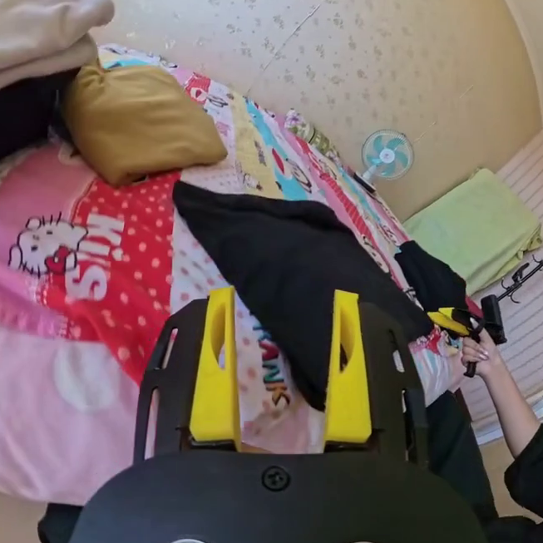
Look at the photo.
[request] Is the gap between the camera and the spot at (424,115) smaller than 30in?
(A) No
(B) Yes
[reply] (A) No
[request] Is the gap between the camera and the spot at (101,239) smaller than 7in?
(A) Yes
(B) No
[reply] (B) No
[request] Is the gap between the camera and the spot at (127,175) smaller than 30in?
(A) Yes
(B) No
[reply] (A) Yes
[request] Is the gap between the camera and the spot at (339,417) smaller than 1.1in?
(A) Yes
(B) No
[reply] (B) No
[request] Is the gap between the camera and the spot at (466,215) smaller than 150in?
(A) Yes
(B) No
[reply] (A) Yes
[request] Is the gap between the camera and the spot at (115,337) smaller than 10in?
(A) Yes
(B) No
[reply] (A) Yes
